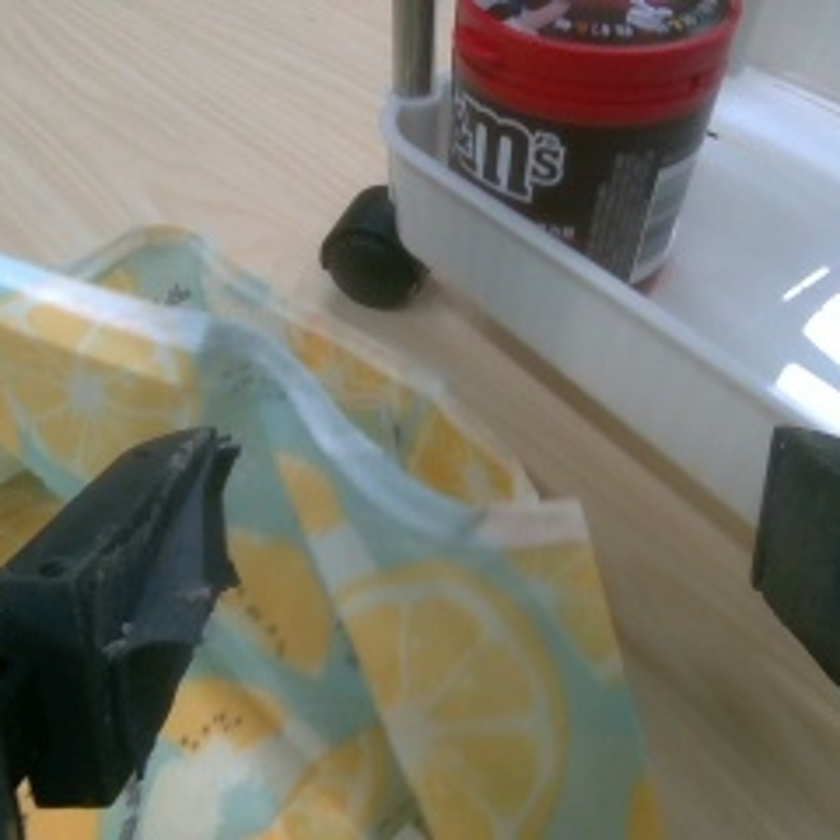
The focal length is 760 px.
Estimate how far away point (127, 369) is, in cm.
14.5
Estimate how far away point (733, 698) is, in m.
0.184
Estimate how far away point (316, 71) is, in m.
0.382
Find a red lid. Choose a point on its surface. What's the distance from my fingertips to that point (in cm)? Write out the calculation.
Where the fingertips would meet: at (482, 464), depth: about 11.2 cm
Red lid: at (575, 82), depth: about 15.9 cm
Forward = object depth - fingertip depth = 15.9 - 11.2 = 4.7 cm
Right of the fingertips: about 2.3 cm
Down from the fingertips: about -7.7 cm
Distance = sqrt(forward^2 + right^2 + down^2) = sqrt(4.7^2 + 2.3^2 + (-7.7)^2) = 9.3 cm
